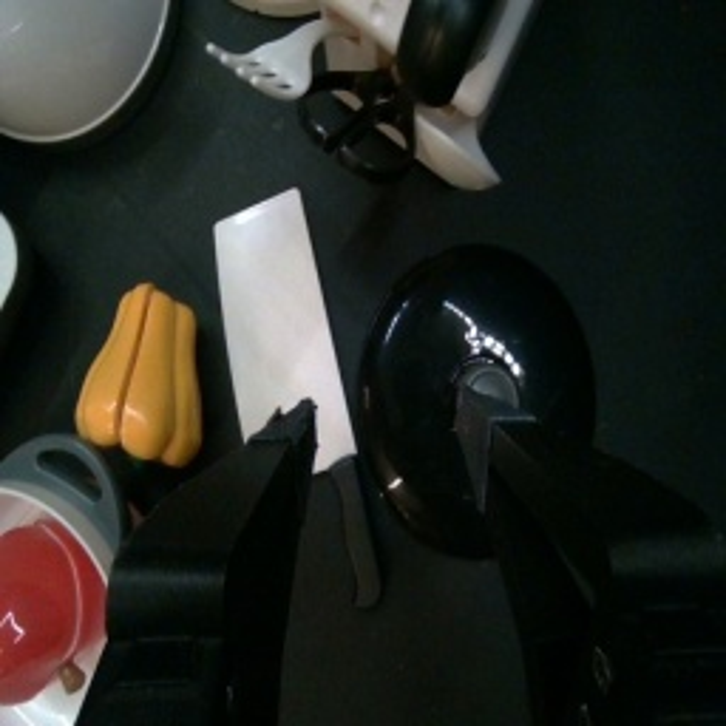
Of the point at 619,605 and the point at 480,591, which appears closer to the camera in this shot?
the point at 619,605

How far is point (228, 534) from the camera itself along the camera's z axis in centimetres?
7.7

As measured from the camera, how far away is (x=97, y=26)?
21.5 cm

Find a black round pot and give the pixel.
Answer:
(480, 384)

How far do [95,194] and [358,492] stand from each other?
0.572 feet

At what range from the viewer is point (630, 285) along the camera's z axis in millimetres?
204

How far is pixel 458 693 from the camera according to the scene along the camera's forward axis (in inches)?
7.99

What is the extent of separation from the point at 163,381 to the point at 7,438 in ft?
0.337

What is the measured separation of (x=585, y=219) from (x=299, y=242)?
13.6 cm

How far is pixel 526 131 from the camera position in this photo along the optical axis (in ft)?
0.692

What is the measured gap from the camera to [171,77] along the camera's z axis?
0.744ft

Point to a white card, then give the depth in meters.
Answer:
(285, 299), 0.218 meters

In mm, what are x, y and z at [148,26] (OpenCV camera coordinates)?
(-107, -123, 217)

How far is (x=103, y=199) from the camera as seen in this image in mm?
224

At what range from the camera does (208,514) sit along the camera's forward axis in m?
0.082

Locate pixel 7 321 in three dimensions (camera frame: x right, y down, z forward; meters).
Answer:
(-0.167, -0.014, 0.206)

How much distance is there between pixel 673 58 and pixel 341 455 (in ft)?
0.698

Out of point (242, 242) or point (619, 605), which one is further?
point (242, 242)

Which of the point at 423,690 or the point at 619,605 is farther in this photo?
the point at 423,690
